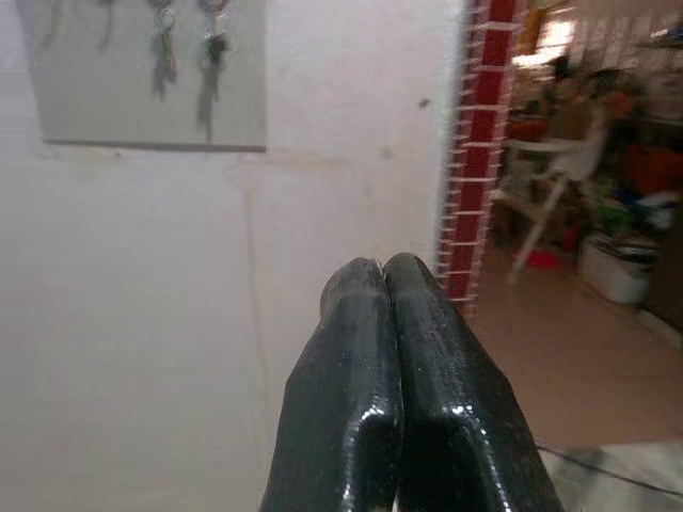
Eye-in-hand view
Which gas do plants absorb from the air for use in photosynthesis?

Carbon dioxide

How far into the scene is the board located at (138, 75), counting from the camera? Use inches. No need to be exact.

24 inches

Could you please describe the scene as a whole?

A black, glossy gripper points towards a stained, pale wall on which a grey panel with hanging keys is mounted. A strip of red tiles runs along the edge of the wall. Beyond it on the right is a blurry, cluttered room with a brownish floor and a white chair-like object.

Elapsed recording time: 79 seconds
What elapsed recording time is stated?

79 seconds

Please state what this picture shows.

The picture shows a black two-fingered gripper in front of a pale wall, with a cluttered room visible through an opening on the right.

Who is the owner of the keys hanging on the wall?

The photo does not reveal who owns them.

